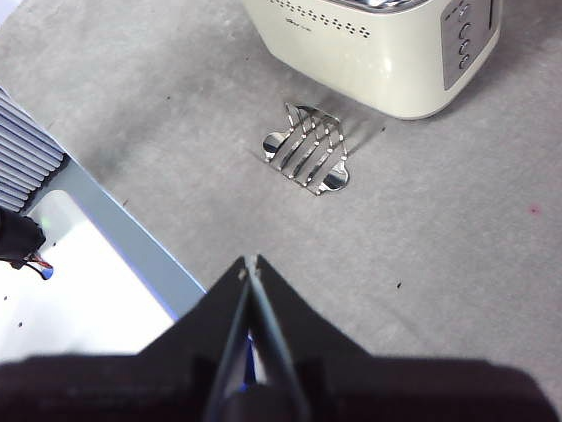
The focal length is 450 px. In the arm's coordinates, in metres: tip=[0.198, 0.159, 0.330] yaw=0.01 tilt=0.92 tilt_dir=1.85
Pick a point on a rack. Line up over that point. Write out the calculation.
Rack: pixel (308, 149)
Going straight down, the gripper lands at: (373, 386)
Offset right in the image ≈ -0.039 m
Offset up in the image ≈ 0.238 m
Image right, in the arm's axes = (cos(yaw), sin(yaw)) = (cos(0.01), sin(0.01)) = (1.000, 0.010)
Image up, in the arm's axes = (-sin(yaw), cos(yaw)) = (-0.010, 1.000)
Move = offset right · image right + offset up · image up = -0.039 · (1.000, 0.010) + 0.238 · (-0.010, 1.000) = (-0.041, 0.238) m
Goal = tip + move = (0.198, 0.159) + (-0.041, 0.238) = (0.157, 0.397) m
Distance to move = √((-0.041)² + 0.238²) = 0.242 m
Already lined up (within 0.02 m)? 0.242 ≥ 0.02, so no
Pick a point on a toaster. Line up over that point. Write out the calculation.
Toaster: pixel (373, 12)
Going straight down, the gripper lands at: (373, 386)
Offset right in the image ≈ 0.047 m
Offset up in the image ≈ 0.234 m
Image right, in the arm's axes = (cos(yaw), sin(yaw)) = (cos(0.01), sin(0.01)) = (1.000, 0.010)
Image up, in the arm's axes = (-sin(yaw), cos(yaw)) = (-0.010, 1.000)
Move = offset right · image right + offset up · image up = 0.047 · (1.000, 0.010) + 0.234 · (-0.010, 1.000) = (0.045, 0.234) m
Goal = tip + move = (0.198, 0.159) + (0.045, 0.234) = (0.243, 0.393) m
Distance to move = √(0.045² + 0.234²) = 0.238 m
Already lined up (within 0.02 m)? 0.238 ≥ 0.02, so no
